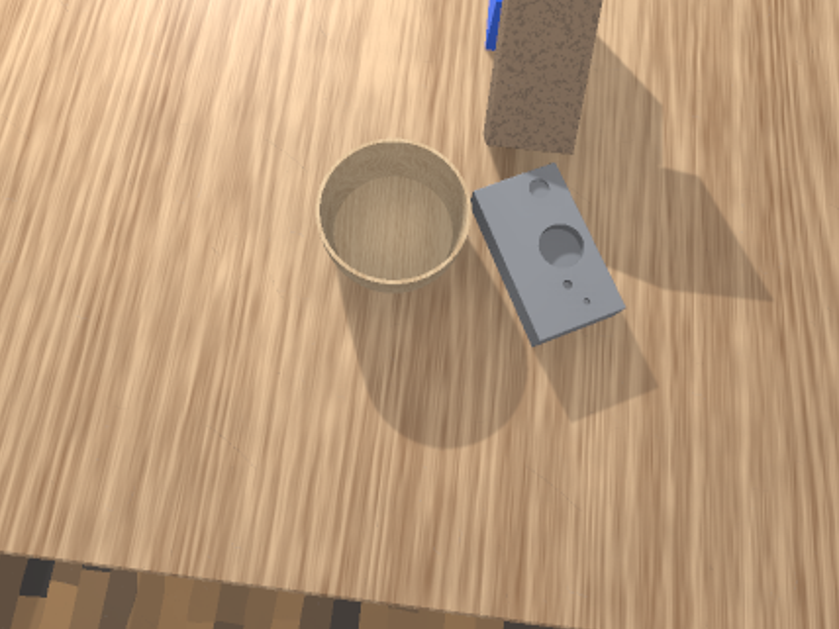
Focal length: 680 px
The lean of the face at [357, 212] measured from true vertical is 90 degrees.
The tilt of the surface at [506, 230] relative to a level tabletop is 1 degree.
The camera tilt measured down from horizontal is 78 degrees.
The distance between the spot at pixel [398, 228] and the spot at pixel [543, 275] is 4.2 in.
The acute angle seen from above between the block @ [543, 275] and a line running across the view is 69 degrees.
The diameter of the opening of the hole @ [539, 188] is 0.6 in.
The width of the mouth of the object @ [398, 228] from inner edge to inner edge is 3.8 in.
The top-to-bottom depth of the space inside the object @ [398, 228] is 1.8 in.
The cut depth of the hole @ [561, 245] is 0.4 in.
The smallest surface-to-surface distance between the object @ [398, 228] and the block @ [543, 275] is 0.4 in.
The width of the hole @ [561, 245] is 1.2 in.
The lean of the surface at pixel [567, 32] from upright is 52 degrees.
